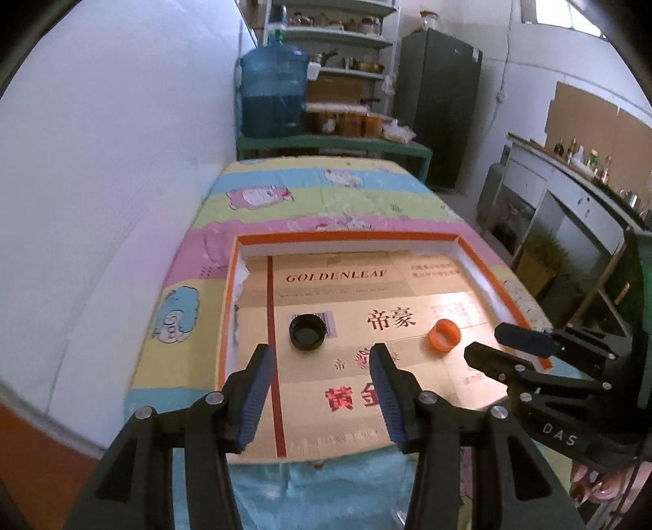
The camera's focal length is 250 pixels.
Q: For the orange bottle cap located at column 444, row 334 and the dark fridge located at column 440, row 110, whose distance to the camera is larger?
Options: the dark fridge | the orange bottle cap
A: the dark fridge
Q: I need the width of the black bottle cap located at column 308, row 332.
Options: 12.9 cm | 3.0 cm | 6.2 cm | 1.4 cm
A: 3.0 cm
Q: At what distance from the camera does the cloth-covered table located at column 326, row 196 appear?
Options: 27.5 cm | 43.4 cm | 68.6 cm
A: 43.4 cm
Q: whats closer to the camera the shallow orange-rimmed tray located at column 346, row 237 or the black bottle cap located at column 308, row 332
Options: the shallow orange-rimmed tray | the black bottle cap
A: the black bottle cap
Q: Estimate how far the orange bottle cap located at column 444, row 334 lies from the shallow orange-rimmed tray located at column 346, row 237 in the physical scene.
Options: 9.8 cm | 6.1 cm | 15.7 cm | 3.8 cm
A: 15.7 cm
